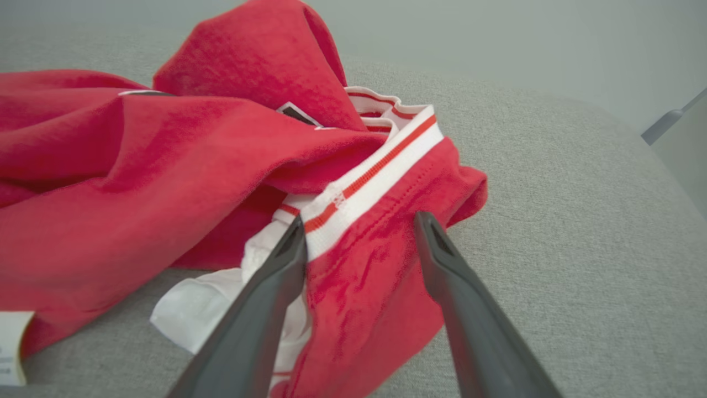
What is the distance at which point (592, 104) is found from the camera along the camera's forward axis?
0.34 m

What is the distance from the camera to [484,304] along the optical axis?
0.07m

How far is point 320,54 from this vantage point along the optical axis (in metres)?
0.14

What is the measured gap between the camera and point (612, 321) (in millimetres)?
161

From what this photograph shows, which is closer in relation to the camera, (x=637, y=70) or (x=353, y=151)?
(x=353, y=151)

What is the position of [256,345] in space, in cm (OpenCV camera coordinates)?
(-2.2, 3.4, 6.2)

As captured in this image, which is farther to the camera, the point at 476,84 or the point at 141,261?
the point at 476,84

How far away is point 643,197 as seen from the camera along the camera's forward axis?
0.779 ft

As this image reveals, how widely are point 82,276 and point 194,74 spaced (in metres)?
0.10

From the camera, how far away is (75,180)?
137 mm

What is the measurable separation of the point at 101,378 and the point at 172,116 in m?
0.12

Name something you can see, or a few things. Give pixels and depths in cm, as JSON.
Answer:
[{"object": "garment", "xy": [138, 166], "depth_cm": 12.6}]

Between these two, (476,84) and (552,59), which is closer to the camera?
(476,84)

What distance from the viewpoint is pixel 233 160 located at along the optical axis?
0.10 metres

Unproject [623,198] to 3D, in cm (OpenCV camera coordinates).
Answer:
(23.9, 0.0, 23.0)

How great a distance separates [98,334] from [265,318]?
0.12 m

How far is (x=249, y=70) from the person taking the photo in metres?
0.13

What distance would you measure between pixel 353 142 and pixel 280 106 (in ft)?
0.16
